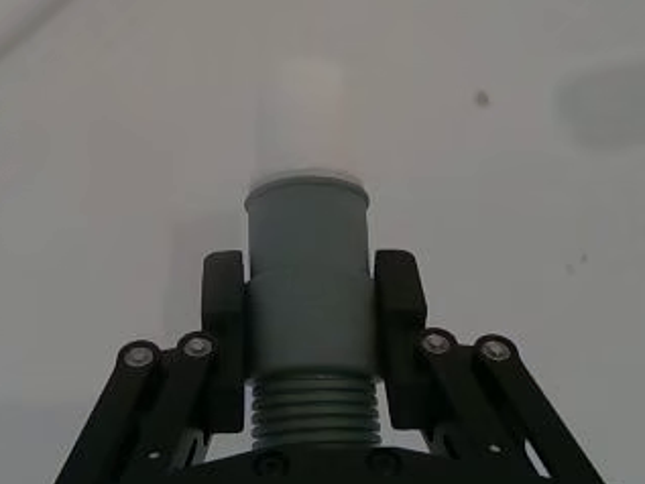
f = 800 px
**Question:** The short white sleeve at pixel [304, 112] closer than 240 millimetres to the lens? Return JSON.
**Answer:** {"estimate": true}

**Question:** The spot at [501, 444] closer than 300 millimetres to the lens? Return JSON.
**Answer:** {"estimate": true}

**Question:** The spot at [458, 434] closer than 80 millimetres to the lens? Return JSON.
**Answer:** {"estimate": false}

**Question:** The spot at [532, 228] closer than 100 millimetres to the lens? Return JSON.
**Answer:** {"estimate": false}

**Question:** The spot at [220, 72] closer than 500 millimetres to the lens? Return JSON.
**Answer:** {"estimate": true}

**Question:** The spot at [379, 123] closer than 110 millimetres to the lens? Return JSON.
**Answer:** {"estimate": false}

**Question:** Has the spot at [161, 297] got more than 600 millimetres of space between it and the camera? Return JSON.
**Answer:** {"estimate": false}

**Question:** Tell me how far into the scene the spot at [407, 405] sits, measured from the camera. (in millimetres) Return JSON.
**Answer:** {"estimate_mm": 152}

